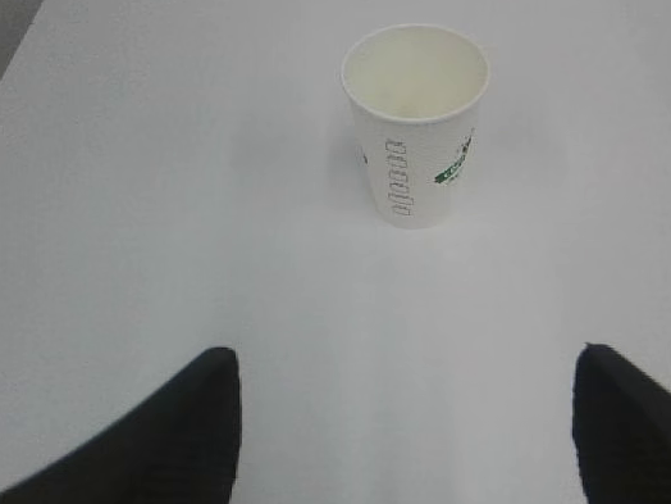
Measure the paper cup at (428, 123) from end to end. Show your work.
Actual size ≈ 12.3 cm
Endpoints: (402, 26), (451, 207)
Apparent size = sqrt((451 - 402)^2 + (207 - 26)^2) = 188 px
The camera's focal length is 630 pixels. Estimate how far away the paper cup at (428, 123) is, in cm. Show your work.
Depth = focal length * actual size / apparent size = 630 * 12.3 / 188 = 41.2 cm
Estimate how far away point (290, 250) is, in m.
0.43
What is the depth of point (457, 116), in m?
0.35
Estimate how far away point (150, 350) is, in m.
0.39
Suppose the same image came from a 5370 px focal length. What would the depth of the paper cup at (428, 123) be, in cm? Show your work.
Depth = focal length * actual size / apparent size = 5370 * 12.3 / 188 = 351.3 cm
